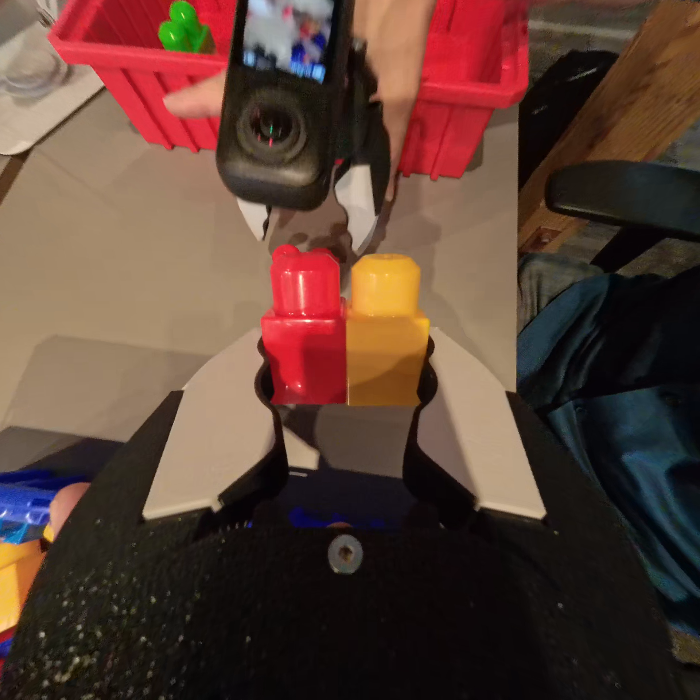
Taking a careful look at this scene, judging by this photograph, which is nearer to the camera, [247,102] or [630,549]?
[630,549]

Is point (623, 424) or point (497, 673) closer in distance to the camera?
point (497, 673)

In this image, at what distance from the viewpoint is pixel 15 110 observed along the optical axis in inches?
14.44

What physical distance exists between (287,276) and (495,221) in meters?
0.311

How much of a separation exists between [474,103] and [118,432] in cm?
42.6

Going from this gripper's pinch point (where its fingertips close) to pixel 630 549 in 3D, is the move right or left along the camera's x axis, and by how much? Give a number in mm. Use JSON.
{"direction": "right", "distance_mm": 52}

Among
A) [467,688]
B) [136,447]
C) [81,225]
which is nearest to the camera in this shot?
[467,688]

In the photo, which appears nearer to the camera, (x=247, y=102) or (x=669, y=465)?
(x=247, y=102)

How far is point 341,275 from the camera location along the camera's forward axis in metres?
0.310

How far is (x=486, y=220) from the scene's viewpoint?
12.90 inches

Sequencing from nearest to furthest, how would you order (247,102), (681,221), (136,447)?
(136,447) → (247,102) → (681,221)

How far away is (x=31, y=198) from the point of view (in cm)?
33.6

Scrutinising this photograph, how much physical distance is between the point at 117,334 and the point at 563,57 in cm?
143.1

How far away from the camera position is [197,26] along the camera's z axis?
31.0 centimetres

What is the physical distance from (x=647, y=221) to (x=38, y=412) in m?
0.686

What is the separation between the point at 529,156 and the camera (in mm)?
1047

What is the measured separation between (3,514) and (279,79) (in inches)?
10.22

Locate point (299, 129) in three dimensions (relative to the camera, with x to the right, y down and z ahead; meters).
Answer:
(-0.019, -0.082, 0.109)

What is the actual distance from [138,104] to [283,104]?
0.321 m

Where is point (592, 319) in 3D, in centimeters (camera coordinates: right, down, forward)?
(32.4, -4.1, 39.3)

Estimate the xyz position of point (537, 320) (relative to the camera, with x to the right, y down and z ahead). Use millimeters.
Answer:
(267, -42, 417)

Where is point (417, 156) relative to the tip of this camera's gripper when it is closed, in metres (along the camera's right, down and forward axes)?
(0.075, -0.203, 0.178)

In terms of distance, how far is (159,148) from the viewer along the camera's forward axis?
356 millimetres

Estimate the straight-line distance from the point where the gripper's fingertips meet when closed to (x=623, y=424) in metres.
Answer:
0.320

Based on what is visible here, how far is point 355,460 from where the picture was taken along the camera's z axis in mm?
261

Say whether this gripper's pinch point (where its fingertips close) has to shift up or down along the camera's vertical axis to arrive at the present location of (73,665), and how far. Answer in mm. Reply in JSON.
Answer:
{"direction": "down", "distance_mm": 51}

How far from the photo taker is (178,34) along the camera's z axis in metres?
0.293
